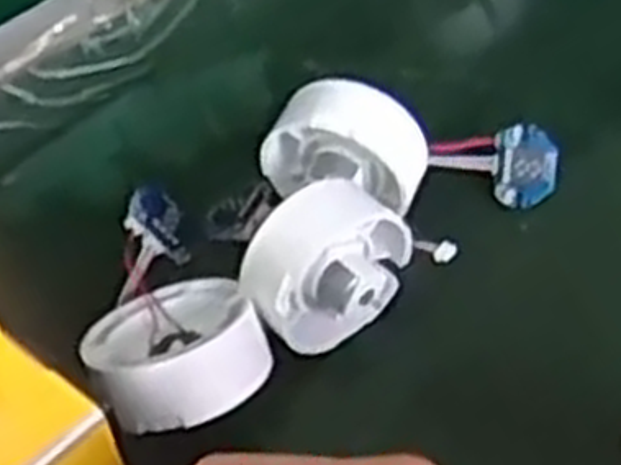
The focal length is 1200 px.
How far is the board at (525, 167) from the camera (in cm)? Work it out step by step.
Edges: (525, 123), (525, 210)
True span ≈ 3.2 cm
Span in pixels = 210 - 123 = 87 px
Distance = focal length * true span / span in pixels = 1200 * 3.2 / 87 = 44.1 cm
